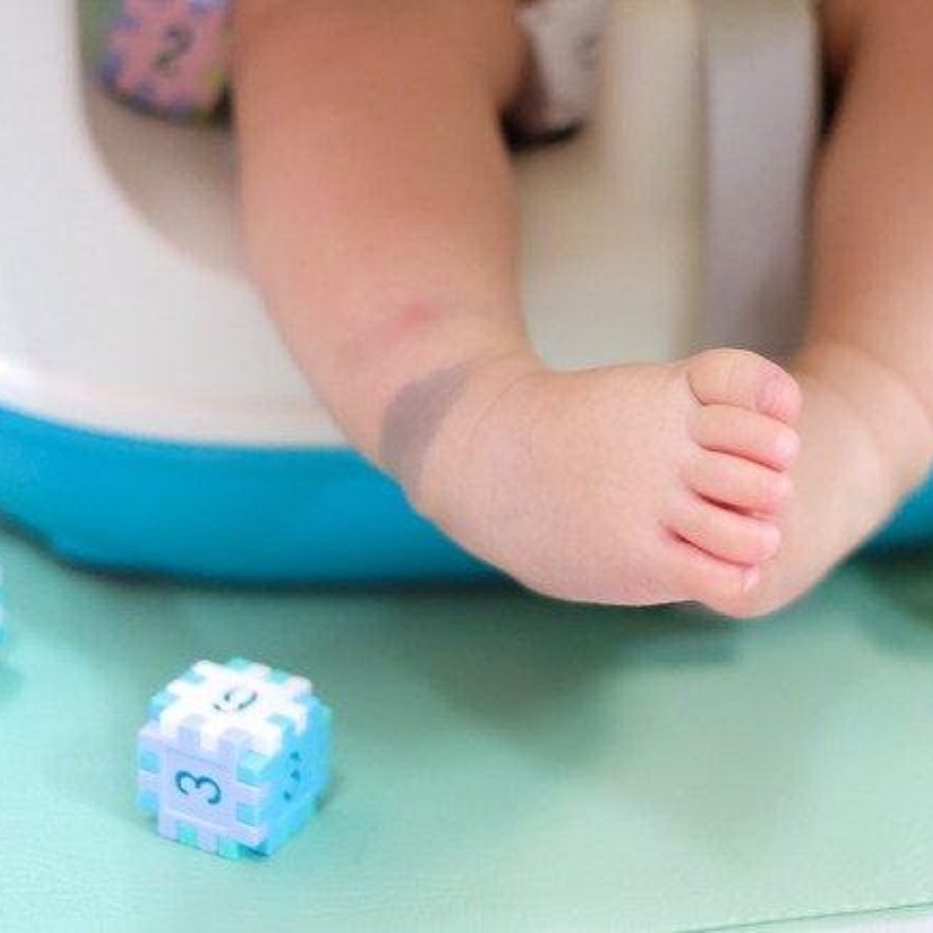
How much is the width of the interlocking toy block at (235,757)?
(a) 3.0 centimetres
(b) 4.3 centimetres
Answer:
b
